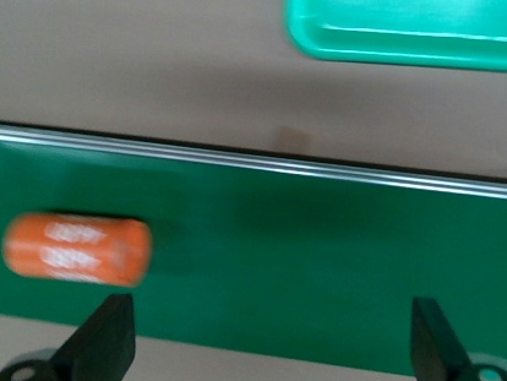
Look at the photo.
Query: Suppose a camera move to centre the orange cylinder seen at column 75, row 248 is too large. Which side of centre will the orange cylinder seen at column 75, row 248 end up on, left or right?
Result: Right.
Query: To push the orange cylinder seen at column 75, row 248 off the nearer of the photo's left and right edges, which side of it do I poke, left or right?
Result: Right.
